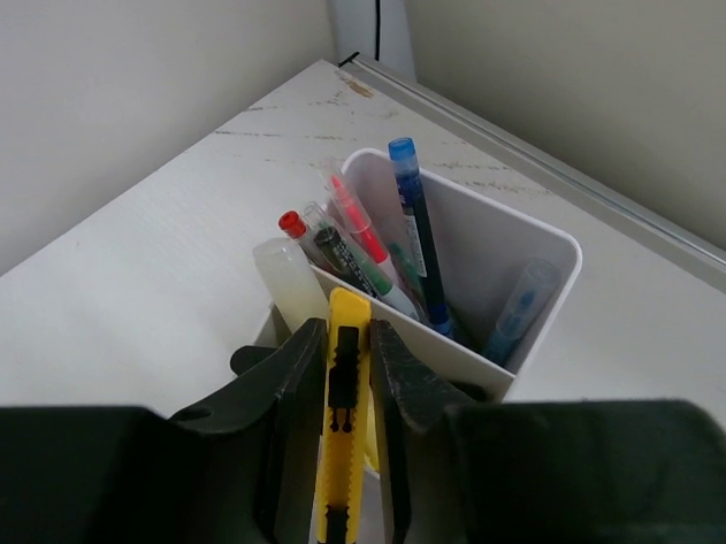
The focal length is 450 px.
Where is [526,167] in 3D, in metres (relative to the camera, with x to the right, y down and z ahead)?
(0.129, -0.082, 0.354)

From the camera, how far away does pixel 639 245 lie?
0.310 m

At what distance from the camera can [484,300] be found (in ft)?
0.665

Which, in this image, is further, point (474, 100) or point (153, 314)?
point (474, 100)

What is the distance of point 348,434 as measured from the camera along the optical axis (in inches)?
5.90

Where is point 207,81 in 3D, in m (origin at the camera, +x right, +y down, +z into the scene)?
(-0.129, -0.158, 0.373)

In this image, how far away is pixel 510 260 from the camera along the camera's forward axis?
17.5 centimetres

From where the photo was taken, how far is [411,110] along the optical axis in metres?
0.385

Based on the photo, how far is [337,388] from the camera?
14.8cm

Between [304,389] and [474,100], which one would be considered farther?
[474,100]

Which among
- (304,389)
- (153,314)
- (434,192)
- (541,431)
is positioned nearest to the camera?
(541,431)

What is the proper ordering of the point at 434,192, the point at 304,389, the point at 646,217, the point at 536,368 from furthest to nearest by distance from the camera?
the point at 646,217
the point at 536,368
the point at 434,192
the point at 304,389

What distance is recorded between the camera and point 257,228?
12.94 inches

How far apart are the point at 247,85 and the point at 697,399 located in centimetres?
41.0

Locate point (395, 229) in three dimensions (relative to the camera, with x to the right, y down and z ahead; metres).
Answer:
(0.014, -0.018, 0.193)

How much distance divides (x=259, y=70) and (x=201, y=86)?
0.059 meters

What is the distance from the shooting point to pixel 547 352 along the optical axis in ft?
0.899

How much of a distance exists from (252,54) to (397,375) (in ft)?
1.241

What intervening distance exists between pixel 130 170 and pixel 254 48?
0.148m

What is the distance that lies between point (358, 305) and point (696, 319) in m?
0.252

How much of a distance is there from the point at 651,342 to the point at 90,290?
36.9 centimetres

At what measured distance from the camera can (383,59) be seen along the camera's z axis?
19.10 inches

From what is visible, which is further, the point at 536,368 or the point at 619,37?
the point at 619,37
